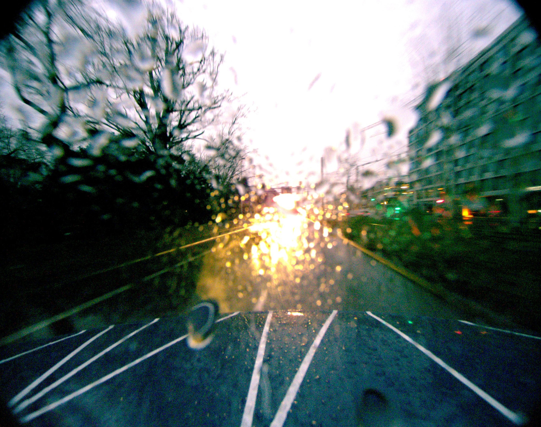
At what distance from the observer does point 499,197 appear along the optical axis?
36.4 m

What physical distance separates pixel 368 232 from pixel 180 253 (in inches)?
475

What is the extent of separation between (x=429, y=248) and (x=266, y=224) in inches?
337

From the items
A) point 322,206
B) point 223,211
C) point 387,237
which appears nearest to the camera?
point 387,237

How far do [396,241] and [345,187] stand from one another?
6.87 meters

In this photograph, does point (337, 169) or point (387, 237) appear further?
point (337, 169)

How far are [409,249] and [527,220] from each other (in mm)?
44868

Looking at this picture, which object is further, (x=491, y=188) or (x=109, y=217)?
(x=491, y=188)

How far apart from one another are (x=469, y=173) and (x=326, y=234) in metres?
47.1

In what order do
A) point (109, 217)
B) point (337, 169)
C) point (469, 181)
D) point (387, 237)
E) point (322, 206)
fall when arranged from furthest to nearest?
point (469, 181) → point (322, 206) → point (337, 169) → point (387, 237) → point (109, 217)

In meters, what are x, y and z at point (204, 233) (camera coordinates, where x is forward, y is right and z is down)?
(13.58, -4.79, 1.25)

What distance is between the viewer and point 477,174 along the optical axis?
37911 mm

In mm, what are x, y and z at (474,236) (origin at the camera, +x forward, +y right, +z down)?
(9874, 10549, 1077)

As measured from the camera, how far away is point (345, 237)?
10.5 metres

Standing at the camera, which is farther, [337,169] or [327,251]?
[337,169]

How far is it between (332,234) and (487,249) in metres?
7.31

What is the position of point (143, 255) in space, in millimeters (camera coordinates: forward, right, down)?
(8032, -5436, 1694)

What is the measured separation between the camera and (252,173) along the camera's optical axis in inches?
1611

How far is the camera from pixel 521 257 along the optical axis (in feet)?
18.3

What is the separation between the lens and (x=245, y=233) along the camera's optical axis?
23.9 metres

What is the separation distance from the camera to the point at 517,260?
5.30 m

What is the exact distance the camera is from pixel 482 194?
3694 centimetres

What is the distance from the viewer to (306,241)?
1077 centimetres
